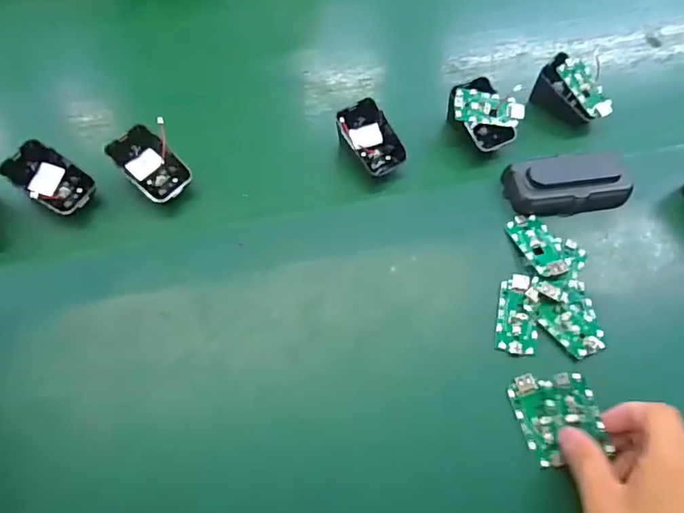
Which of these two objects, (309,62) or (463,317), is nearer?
(463,317)

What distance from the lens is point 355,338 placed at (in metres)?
0.42

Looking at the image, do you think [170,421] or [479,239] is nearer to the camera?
[170,421]

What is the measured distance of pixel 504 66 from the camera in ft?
1.83

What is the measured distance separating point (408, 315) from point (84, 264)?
0.27 metres

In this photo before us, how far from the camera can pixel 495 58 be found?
566 millimetres

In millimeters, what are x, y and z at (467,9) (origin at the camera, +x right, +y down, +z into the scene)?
(168, -330, 690)

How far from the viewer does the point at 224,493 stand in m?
0.38

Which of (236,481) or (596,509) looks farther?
(236,481)

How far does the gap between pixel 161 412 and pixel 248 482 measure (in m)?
0.08

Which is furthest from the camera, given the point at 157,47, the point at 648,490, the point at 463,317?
the point at 157,47

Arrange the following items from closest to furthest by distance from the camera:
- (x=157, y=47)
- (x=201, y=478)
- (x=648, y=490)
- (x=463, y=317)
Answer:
1. (x=648, y=490)
2. (x=201, y=478)
3. (x=463, y=317)
4. (x=157, y=47)

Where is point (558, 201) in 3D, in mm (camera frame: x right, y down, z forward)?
(188, -48, 449)

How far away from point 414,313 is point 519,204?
13.6 centimetres

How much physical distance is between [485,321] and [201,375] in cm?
22.5

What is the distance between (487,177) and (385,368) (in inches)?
7.87

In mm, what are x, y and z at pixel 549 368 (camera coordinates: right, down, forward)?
(159, 85, 395)

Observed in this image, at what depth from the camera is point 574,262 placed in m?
0.42

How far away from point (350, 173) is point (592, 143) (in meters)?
0.24

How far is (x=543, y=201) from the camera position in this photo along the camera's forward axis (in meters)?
0.45

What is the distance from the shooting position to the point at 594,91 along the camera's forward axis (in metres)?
0.50

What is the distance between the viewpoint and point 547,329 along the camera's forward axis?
1.328ft

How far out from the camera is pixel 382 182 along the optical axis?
472mm
